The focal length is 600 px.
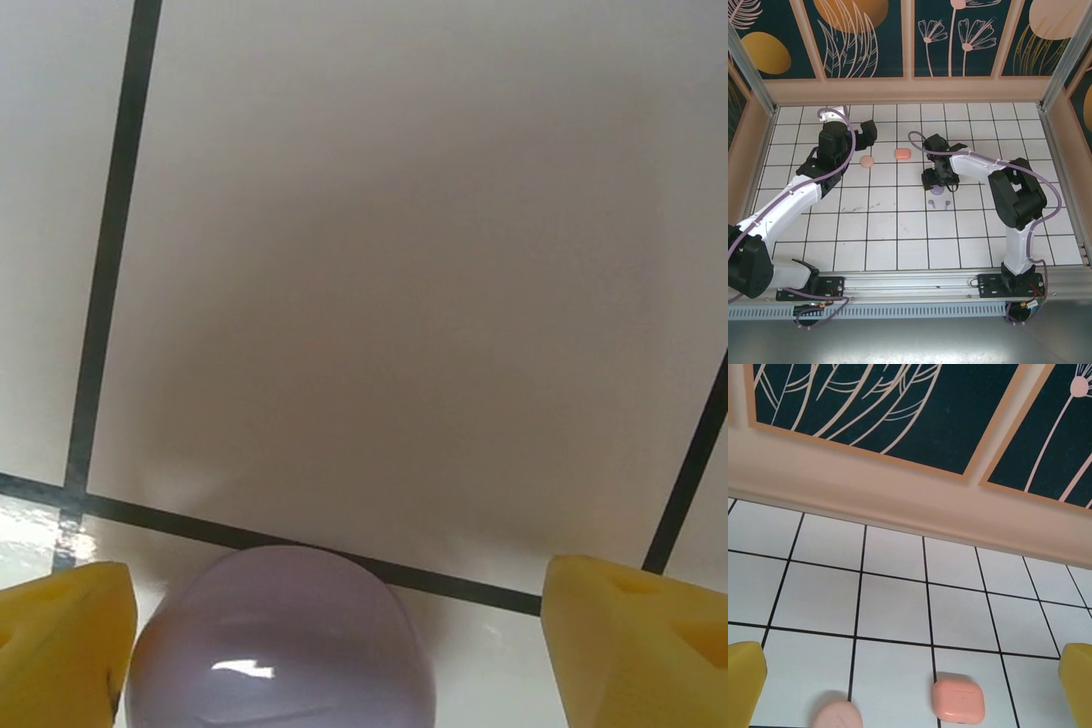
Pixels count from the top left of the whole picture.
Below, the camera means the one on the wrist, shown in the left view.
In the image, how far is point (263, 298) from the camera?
93 millimetres

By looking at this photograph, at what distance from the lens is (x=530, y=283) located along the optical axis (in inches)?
3.72

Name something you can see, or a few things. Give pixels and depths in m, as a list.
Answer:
- purple case [280,644]: 0.086 m

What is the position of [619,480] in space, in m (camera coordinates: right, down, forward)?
(0.042, 0.020, 0.102)

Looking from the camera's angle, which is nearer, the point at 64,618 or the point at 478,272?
the point at 64,618

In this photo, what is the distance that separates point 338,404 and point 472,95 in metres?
0.050

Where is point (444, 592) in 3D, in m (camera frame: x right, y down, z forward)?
(0.014, 0.040, 0.105)

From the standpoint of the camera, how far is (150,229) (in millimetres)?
90

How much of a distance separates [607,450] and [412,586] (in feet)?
0.132

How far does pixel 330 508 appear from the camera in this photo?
101mm

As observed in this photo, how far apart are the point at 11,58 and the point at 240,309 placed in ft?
0.163

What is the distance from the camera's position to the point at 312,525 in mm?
101

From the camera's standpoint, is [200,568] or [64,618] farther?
[200,568]

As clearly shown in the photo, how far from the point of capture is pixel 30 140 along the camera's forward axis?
87mm

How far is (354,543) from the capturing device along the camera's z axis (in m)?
0.103

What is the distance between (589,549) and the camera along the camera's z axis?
10.4 centimetres

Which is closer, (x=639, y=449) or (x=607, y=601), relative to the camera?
(x=607, y=601)
